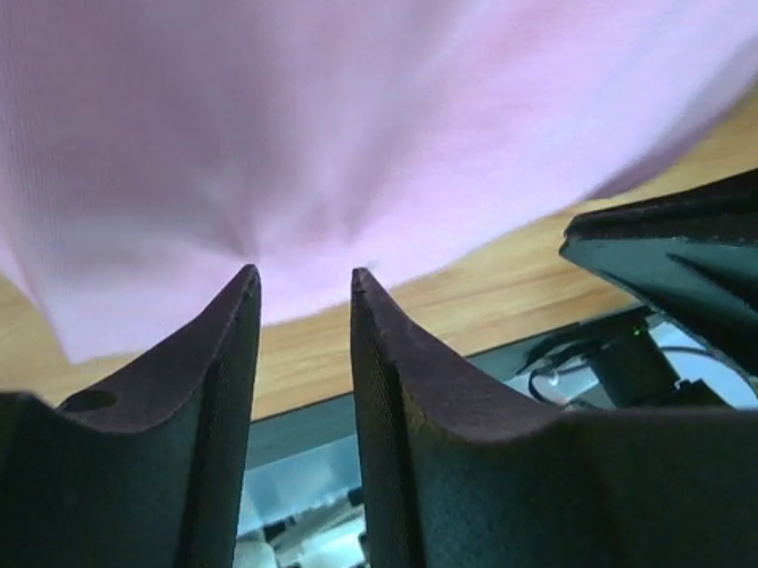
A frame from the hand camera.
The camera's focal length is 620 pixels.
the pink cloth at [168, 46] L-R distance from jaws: left by 22 millimetres
